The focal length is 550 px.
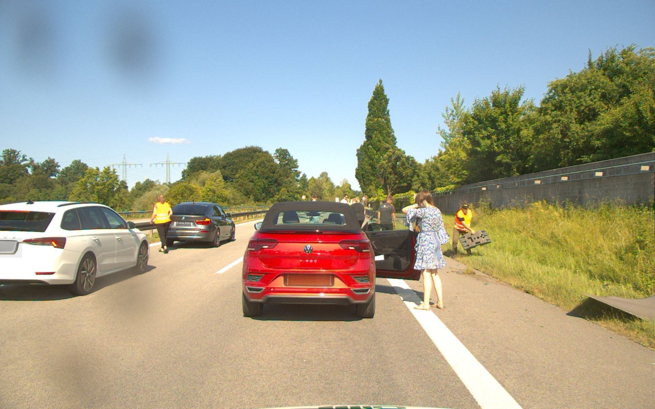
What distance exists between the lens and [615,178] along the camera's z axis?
54.8 feet

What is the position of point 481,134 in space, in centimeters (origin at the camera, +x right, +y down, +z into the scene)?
(821, -351, 3039)

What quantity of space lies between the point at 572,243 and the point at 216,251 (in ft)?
34.0

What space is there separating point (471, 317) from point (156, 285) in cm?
579

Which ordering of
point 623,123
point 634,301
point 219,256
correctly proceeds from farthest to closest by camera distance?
point 623,123, point 219,256, point 634,301

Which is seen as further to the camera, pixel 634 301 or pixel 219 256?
pixel 219 256

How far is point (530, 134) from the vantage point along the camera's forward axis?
2185 centimetres

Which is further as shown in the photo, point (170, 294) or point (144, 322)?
point (170, 294)

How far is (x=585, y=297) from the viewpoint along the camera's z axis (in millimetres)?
8301

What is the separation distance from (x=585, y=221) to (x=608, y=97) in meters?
6.55

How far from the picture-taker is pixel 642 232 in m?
12.1

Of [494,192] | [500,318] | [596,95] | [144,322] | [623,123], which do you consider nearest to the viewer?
[144,322]

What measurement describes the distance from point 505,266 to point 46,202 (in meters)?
9.09

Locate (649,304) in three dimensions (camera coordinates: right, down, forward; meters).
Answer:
(4.92, 1.53, 8.55)

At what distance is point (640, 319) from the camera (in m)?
7.14

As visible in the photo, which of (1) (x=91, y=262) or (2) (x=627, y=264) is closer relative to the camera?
(1) (x=91, y=262)

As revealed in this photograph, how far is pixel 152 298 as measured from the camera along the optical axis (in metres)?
8.76

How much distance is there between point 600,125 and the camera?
1982 centimetres

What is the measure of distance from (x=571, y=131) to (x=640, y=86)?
8.91 feet

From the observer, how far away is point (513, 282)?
11.1 m

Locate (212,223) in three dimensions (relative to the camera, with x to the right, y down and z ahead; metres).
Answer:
(-3.96, 0.69, 18.02)

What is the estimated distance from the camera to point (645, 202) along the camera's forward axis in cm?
1510

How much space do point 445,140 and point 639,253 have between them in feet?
109
